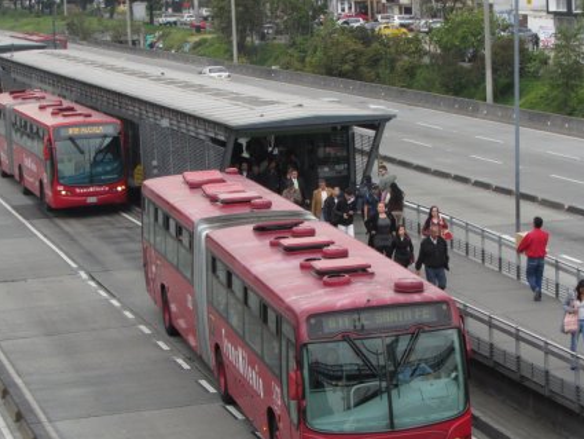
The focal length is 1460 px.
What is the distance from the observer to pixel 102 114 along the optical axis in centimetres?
4195

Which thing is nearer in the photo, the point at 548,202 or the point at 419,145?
the point at 548,202

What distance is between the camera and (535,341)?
20134mm

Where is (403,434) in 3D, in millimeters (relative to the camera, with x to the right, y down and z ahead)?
(1239, 2388, 16215)

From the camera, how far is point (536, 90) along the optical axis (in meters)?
73.6

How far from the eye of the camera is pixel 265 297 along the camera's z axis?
17.9 metres

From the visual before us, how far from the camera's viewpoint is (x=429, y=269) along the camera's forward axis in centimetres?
2525

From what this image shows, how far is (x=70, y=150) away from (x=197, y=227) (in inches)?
701

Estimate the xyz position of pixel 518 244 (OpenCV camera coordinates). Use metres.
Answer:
(4.02, 0.44, 25.81)

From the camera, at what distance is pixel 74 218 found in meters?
40.8

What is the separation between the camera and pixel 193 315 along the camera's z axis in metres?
23.1

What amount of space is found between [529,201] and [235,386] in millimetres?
22122

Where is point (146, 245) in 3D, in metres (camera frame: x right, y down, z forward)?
(-2.74, 0.49, 27.61)

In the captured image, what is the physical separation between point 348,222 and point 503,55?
4875 cm

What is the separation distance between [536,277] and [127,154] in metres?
17.2

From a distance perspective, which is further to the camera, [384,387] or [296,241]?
[296,241]

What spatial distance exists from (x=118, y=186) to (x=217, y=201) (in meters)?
16.8

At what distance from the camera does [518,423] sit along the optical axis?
20.0m

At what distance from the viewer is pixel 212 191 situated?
79.4 feet

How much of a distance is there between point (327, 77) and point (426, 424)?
210ft

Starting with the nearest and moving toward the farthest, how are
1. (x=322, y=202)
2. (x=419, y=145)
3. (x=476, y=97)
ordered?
(x=322, y=202), (x=419, y=145), (x=476, y=97)

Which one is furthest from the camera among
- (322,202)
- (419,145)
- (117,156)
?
(419,145)

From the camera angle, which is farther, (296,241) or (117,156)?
(117,156)
